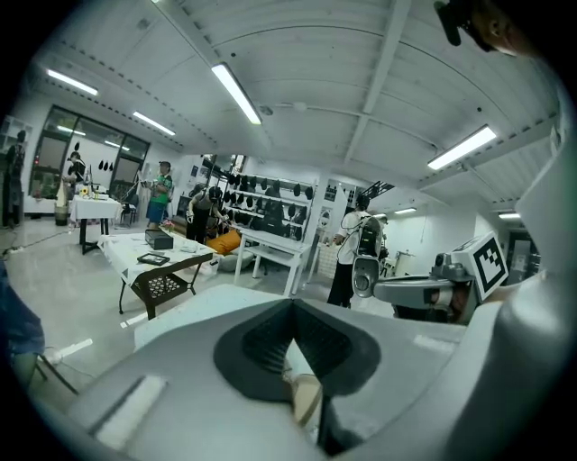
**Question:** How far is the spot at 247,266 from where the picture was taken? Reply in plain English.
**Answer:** The camera is separated from the spot at 247,266 by 2.37 meters.

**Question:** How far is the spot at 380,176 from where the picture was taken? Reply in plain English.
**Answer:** The camera is separated from the spot at 380,176 by 2.69 meters.

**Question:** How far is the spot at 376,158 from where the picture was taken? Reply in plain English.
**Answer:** The camera is separated from the spot at 376,158 by 2.35 meters.

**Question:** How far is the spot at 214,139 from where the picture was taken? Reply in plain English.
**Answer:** The camera is separated from the spot at 214,139 by 3.13 meters.

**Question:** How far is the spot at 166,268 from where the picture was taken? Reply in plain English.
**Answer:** The camera is separated from the spot at 166,268 by 0.55 meters.

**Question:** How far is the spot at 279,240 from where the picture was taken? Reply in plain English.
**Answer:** The camera is separated from the spot at 279,240 by 1.63 meters.

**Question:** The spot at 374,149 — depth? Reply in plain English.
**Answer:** From the viewpoint of this photo, the spot at 374,149 is 2.14 meters away.

